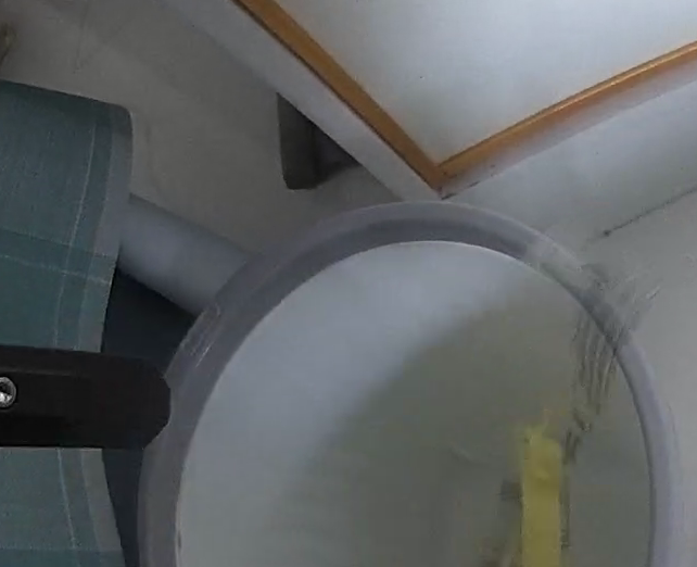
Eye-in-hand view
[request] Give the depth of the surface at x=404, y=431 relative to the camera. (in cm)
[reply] 32.5 cm
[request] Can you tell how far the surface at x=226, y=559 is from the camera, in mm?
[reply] 251 mm
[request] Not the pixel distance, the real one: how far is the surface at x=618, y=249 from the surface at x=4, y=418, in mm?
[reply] 356 mm
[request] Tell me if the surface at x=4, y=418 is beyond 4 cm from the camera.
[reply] yes
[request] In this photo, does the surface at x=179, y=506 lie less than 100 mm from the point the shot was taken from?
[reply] no
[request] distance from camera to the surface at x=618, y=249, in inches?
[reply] 14.8 in
